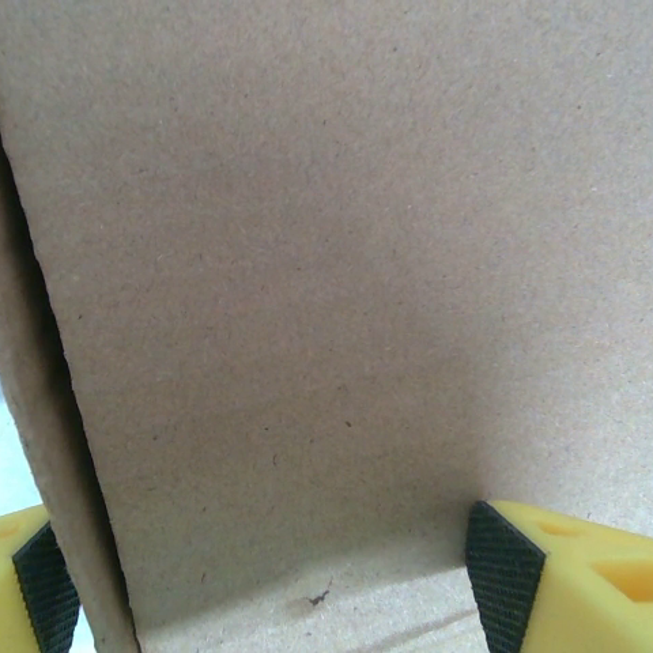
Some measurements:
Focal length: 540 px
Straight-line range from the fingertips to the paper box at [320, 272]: 47 mm.
